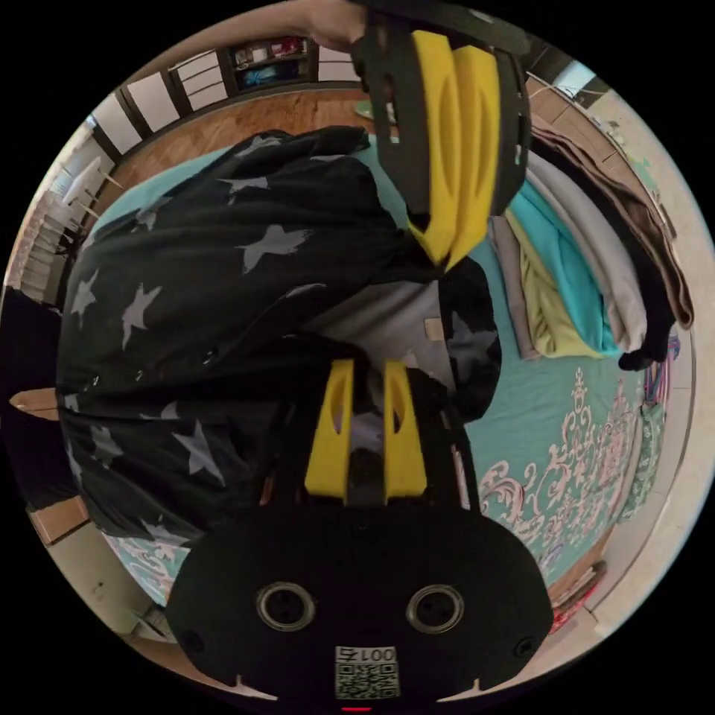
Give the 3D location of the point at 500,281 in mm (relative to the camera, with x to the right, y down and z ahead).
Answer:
(213, -125, 259)

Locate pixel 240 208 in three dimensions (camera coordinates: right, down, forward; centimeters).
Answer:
(-15.3, -19.7, 19.7)

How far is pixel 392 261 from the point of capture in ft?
0.707

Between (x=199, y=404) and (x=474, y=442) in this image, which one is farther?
(x=474, y=442)

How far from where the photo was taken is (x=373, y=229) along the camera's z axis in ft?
0.705

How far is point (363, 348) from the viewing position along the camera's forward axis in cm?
22.2

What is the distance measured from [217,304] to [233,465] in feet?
0.575

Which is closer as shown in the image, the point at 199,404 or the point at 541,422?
the point at 199,404

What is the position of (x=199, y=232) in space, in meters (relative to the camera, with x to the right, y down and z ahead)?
(-0.209, -0.169, 0.190)

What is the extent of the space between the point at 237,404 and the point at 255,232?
0.196 meters

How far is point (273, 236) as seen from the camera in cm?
20.4

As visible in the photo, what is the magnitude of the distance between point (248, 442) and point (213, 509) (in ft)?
0.397

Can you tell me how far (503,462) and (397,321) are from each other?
261 millimetres

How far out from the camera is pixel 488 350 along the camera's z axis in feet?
0.737

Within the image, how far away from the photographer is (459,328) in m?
0.233

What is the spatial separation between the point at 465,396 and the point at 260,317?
23.0 cm

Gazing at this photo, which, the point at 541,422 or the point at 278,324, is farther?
the point at 541,422

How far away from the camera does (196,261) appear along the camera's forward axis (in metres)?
0.190

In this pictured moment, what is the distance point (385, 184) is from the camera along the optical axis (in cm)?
22.7

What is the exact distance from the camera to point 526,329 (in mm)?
239

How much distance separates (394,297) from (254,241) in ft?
0.581
